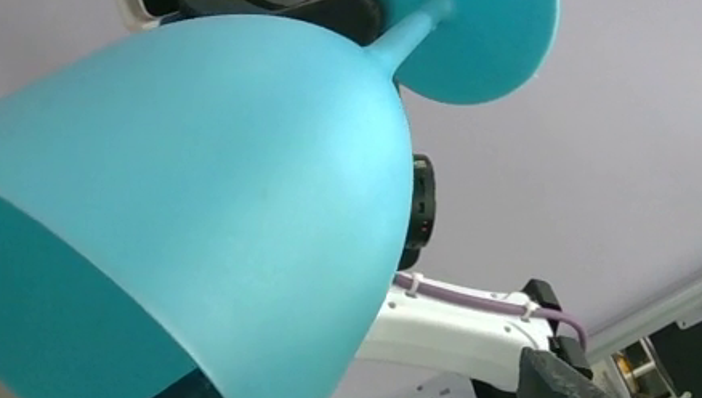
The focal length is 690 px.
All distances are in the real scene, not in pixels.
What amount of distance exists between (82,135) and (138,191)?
16 mm

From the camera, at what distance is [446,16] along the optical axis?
24.0 cm

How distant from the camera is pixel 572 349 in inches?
19.31

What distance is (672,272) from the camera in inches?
31.89

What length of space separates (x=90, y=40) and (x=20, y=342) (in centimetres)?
67.2

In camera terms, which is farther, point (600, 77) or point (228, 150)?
point (600, 77)

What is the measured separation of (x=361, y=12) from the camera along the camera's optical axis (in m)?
0.245

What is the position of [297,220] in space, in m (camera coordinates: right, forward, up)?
(-0.009, 0.127, -0.004)

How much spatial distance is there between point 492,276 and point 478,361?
1.136ft

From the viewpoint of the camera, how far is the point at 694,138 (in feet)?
2.473

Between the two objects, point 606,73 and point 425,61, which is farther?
point 606,73

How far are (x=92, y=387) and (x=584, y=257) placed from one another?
73.9cm

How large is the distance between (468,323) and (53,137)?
0.388m

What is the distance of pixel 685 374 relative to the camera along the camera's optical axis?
0.936 meters

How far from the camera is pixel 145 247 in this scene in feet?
0.338

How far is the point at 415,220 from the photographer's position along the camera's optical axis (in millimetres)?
397

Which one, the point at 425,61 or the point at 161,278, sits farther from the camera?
the point at 425,61

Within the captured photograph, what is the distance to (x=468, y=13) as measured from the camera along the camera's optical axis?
0.777 feet

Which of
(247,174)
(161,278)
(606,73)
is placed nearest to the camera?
(161,278)

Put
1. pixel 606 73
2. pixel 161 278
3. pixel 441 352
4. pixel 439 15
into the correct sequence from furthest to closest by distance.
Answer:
pixel 606 73
pixel 441 352
pixel 439 15
pixel 161 278

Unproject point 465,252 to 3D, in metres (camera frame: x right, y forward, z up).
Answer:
(0.137, 0.815, -0.065)

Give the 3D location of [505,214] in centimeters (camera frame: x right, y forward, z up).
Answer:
(18.1, 79.7, -1.8)

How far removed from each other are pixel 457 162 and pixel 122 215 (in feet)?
2.267
